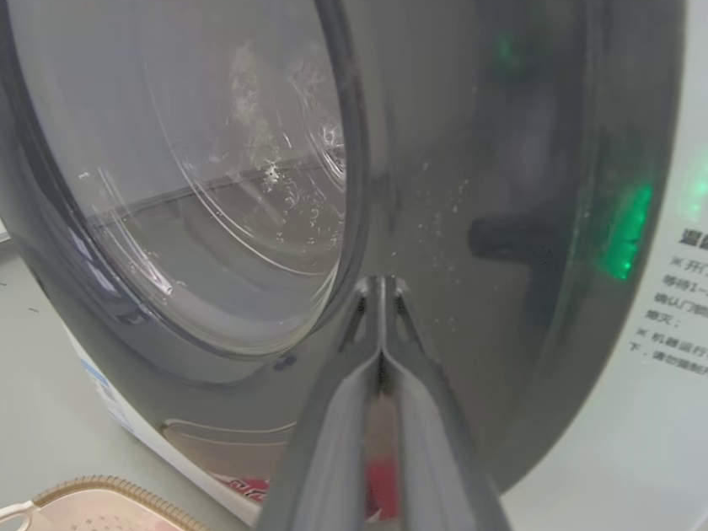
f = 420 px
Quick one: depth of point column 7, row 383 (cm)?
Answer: 73.1
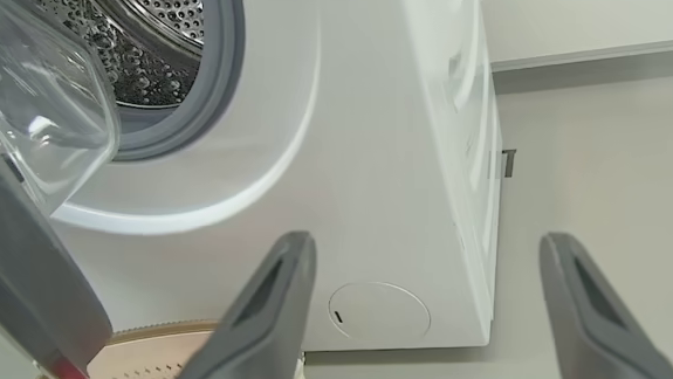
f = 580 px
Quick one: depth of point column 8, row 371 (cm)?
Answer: 92.5
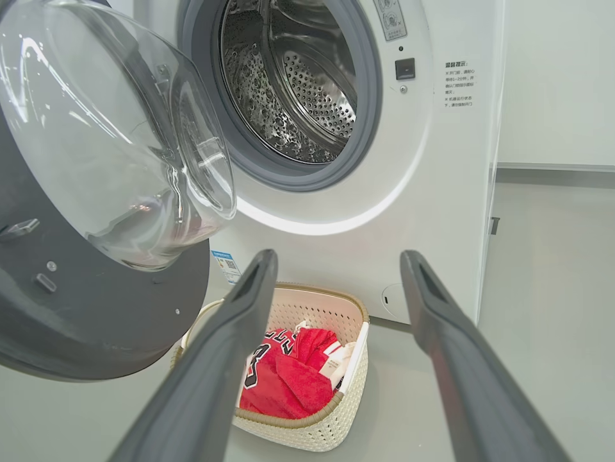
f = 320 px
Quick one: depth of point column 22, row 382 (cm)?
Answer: 80.2
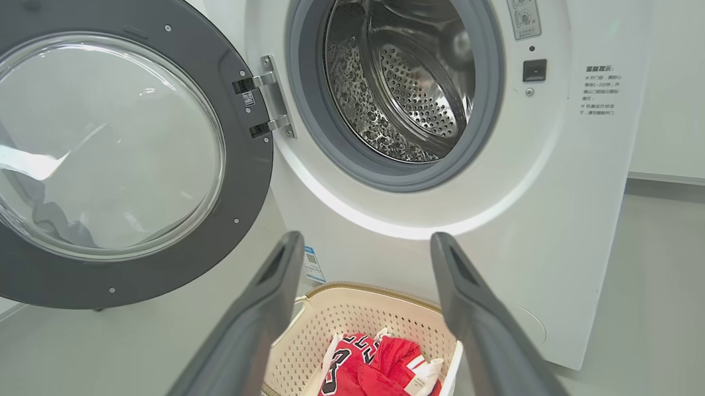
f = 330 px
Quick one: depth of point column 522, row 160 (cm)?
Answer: 41.4
